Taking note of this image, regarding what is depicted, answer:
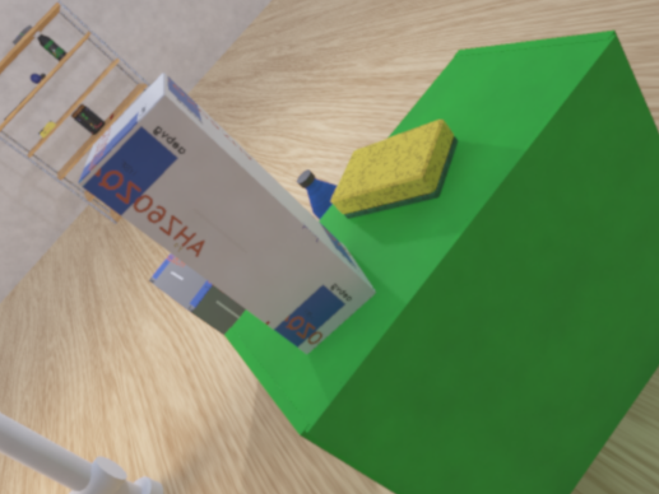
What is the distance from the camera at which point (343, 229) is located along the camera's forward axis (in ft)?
1.487

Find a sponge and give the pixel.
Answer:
(397, 171)

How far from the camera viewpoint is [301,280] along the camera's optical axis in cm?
34.8

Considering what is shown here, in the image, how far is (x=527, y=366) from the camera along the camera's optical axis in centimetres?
41.9

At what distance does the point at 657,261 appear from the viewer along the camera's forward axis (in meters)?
0.470

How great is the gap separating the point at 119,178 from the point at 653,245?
1.444ft

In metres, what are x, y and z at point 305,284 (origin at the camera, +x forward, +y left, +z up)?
(0.351, 0.016, -0.025)

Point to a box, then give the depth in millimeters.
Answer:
[224,215], 313 millimeters

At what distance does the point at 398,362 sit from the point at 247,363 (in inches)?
5.27

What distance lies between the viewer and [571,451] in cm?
48.0

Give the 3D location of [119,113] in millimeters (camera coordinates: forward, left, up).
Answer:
(2311, 936, 592)

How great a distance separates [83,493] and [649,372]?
0.830 meters

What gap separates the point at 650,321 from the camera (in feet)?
1.605

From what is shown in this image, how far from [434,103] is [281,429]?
0.566m

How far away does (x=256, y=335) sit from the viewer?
44.0cm

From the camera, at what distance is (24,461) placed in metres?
0.808
